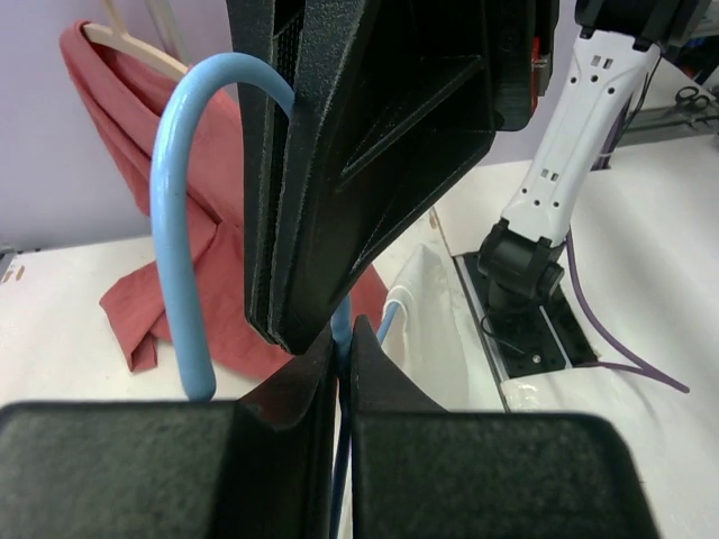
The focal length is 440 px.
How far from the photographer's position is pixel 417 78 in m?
0.102

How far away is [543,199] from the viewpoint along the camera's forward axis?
435 millimetres

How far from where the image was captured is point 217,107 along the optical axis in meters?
0.326

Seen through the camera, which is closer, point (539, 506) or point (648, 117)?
point (539, 506)

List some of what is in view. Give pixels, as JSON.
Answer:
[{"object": "wooden hanger", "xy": [136, 46]}, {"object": "light-blue hanger", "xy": [181, 225]}]

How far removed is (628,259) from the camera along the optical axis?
2.033ft

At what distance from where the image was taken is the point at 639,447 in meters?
0.456

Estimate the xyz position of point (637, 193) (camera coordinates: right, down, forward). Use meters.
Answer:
(0.443, -0.130, 0.710)

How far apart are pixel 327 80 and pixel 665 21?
0.397 metres

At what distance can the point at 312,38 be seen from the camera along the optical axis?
0.076m

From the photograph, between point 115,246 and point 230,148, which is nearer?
point 230,148

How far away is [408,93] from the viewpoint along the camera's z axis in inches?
3.91

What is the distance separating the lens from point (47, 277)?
2.228 ft

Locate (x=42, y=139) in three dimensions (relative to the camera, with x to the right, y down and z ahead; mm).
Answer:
(-475, -195, 633)

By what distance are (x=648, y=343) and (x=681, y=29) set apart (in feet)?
1.156

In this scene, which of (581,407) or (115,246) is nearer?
(581,407)

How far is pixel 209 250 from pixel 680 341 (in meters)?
0.635

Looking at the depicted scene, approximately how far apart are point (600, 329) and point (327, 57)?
1.781 feet
